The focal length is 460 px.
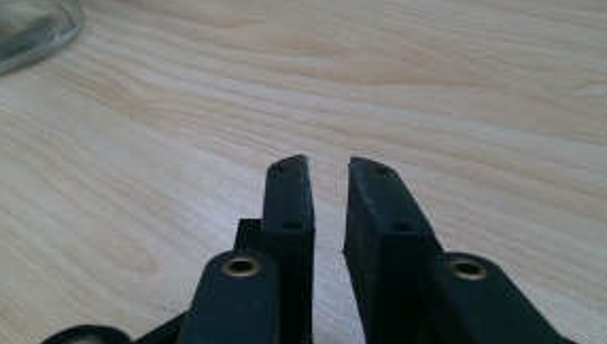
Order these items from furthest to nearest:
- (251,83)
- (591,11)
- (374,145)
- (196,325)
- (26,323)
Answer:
(591,11) → (251,83) → (374,145) → (26,323) → (196,325)

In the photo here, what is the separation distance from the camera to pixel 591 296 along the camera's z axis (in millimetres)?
131

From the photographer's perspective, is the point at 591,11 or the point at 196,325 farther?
the point at 591,11

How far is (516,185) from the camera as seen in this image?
158 millimetres

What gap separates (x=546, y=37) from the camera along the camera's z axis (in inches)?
8.58

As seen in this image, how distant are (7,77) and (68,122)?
4.8cm

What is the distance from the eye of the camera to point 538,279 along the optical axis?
5.29 inches

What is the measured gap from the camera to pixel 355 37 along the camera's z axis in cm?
21.8

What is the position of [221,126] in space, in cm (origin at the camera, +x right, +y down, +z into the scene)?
(-3.2, -1.8, 17.7)

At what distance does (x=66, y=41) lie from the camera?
8.48 inches

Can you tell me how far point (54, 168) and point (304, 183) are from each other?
114 mm

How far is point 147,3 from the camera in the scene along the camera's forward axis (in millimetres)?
240

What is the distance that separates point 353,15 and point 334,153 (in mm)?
96

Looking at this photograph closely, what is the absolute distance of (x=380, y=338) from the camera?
0.08 meters

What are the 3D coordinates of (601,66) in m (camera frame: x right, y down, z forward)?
(0.129, -0.046, 0.203)

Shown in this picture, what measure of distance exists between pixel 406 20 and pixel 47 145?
171 millimetres

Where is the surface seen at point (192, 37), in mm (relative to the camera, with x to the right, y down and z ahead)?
(-53, -65, 218)

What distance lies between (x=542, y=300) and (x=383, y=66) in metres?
0.11

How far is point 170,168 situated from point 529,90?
14.7 cm

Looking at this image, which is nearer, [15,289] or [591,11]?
[15,289]

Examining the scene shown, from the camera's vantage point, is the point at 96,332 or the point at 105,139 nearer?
the point at 96,332

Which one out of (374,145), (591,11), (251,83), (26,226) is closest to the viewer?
(26,226)

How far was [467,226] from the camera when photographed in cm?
14.7
